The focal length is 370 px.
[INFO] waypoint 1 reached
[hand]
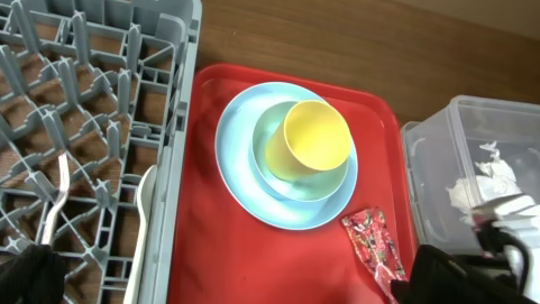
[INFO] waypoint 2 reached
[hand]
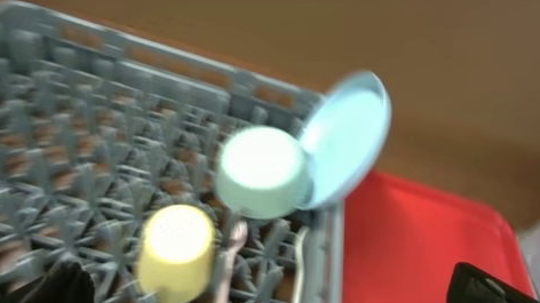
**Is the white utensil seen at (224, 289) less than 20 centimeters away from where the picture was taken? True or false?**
false

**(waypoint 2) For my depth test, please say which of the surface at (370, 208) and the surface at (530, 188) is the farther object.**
The surface at (530, 188) is more distant.

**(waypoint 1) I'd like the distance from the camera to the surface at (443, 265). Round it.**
About 9 centimeters from the camera.

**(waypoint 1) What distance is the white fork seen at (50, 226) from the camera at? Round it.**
Maybe 32 centimeters.

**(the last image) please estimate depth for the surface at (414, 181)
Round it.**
I'd estimate 61 centimeters.

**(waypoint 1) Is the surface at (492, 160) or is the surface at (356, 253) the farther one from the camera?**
The farther one is the surface at (492, 160).

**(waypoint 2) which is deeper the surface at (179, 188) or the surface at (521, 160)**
Looks like the surface at (521, 160).

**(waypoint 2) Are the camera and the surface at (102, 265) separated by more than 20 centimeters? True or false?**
true

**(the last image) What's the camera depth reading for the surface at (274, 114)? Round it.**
The depth is 56 centimeters.

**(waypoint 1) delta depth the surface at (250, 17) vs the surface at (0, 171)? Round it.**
19 centimeters behind.

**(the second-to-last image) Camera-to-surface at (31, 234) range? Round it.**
Depth: 32 centimeters.

